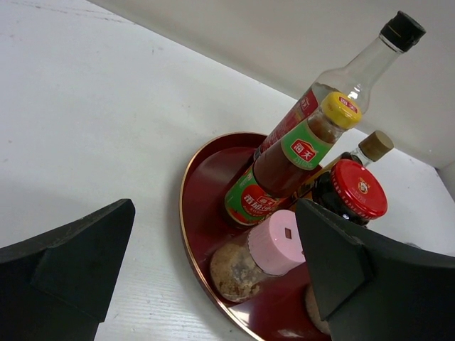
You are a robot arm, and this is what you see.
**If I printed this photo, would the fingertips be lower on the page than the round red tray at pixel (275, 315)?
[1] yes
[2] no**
[2]

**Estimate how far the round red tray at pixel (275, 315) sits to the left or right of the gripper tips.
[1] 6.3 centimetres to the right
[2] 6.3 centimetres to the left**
[1]

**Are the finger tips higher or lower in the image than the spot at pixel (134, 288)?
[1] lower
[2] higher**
[2]

